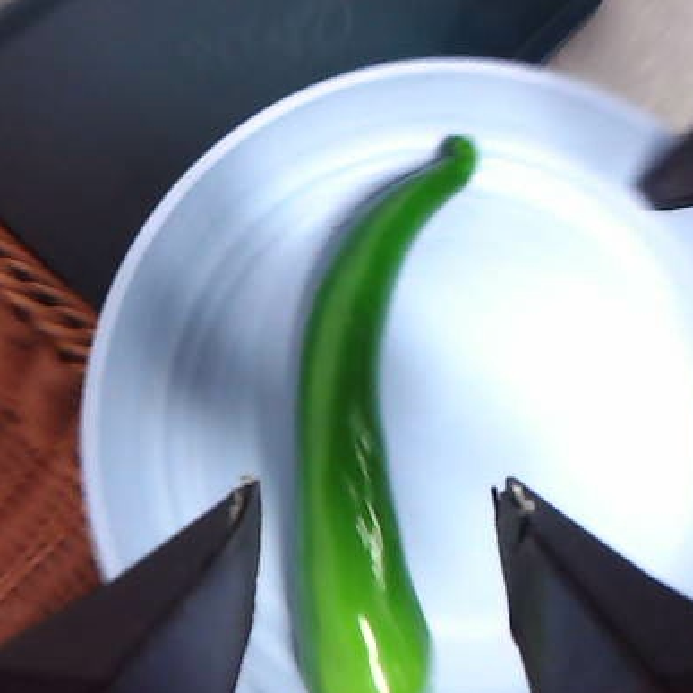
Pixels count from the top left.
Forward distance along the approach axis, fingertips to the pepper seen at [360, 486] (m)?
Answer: approximately 0.071 meters
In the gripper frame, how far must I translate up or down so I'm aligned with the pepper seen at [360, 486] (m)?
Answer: down: 0.038 meters
